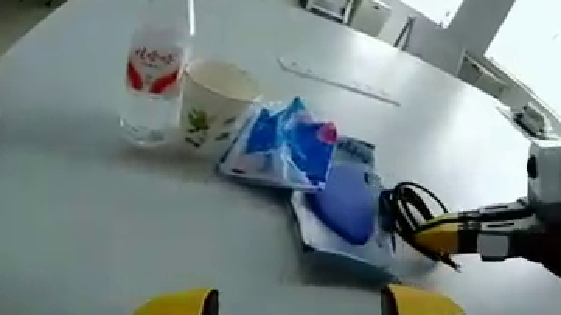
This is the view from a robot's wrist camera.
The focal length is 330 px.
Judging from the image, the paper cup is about 0.092 metres long.
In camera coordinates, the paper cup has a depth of 0.287 metres.
